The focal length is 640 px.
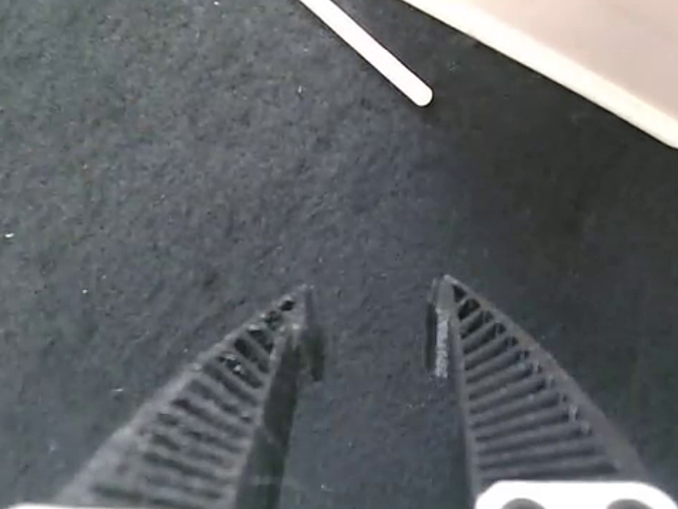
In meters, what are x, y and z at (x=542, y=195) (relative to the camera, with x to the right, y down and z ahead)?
(0.057, -0.016, 0.177)

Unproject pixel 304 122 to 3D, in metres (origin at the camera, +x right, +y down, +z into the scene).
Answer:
(-0.010, -0.037, 0.180)

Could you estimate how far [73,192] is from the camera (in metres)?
0.175

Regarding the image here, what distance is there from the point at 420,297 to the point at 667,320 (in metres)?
0.066

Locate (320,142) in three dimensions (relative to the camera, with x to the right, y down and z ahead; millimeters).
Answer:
(-5, -31, 179)

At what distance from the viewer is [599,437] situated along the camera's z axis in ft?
0.308

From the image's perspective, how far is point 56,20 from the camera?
0.186 meters

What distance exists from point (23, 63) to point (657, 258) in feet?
0.602

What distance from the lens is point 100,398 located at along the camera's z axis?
0.164 metres

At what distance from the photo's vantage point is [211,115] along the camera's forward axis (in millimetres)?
180

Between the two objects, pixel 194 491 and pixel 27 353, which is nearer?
pixel 194 491

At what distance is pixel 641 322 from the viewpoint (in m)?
0.170

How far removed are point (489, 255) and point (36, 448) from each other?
12.3 cm

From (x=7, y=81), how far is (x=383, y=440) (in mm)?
140

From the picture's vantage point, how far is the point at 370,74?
18.4cm

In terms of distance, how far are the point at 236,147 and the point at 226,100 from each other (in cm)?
1.4

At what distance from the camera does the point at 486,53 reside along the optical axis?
186 mm

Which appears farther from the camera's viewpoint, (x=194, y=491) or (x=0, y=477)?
(x=0, y=477)

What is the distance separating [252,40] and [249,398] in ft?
0.389

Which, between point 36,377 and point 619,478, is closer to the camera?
point 619,478

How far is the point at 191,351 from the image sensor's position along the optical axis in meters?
0.166
